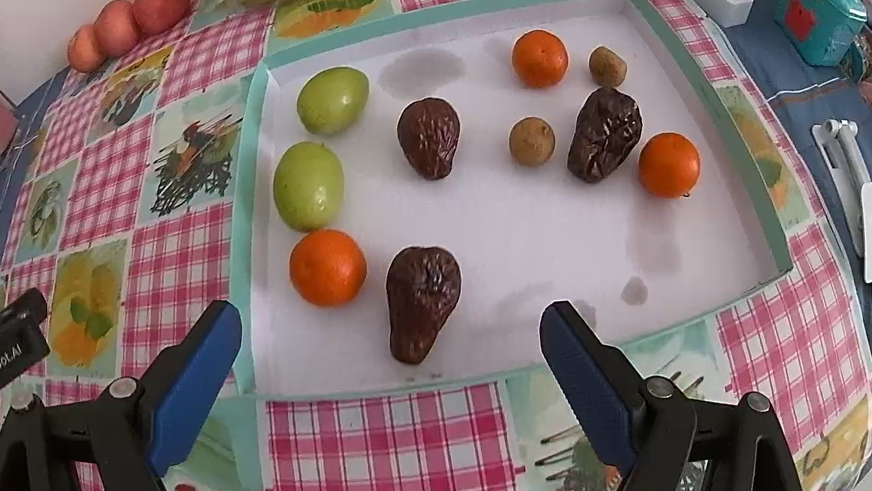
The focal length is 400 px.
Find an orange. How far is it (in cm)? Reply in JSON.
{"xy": [326, 260], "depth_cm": 17.8}
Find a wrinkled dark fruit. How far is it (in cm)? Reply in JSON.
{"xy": [423, 278], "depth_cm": 16.5}
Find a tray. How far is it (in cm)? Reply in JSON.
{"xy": [531, 237], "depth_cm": 18.9}
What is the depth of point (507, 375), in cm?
15.9
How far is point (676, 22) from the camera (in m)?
0.228
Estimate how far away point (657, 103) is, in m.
0.203
